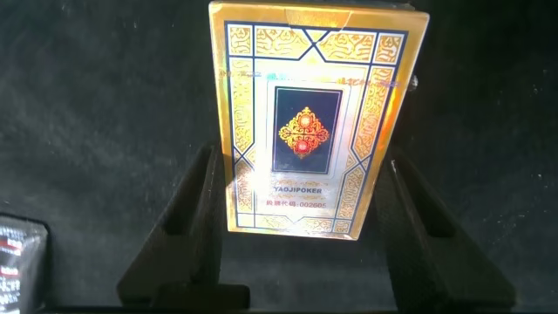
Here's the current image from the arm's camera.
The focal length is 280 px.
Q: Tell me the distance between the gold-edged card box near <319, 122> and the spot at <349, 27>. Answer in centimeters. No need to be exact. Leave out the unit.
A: 3
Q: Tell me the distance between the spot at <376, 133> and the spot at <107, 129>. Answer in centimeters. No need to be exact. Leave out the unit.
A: 11
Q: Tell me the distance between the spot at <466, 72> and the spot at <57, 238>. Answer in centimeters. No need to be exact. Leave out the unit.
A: 22
